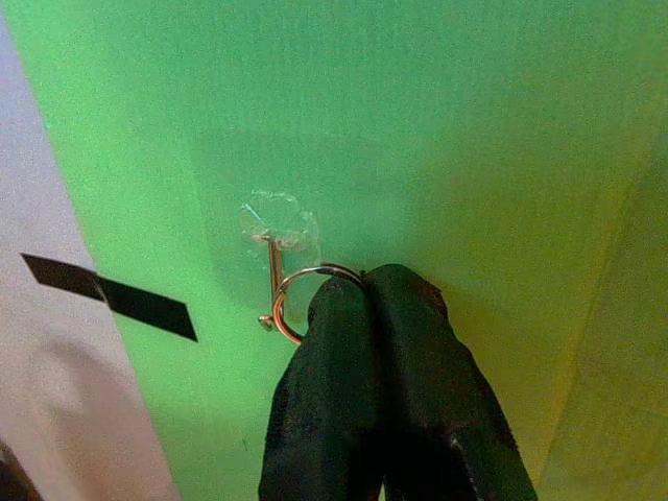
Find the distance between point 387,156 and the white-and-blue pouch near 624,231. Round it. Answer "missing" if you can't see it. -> missing
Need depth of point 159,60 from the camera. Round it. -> about 10 centimeters
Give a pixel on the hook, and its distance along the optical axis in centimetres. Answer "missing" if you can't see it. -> 273,286, 12 centimeters
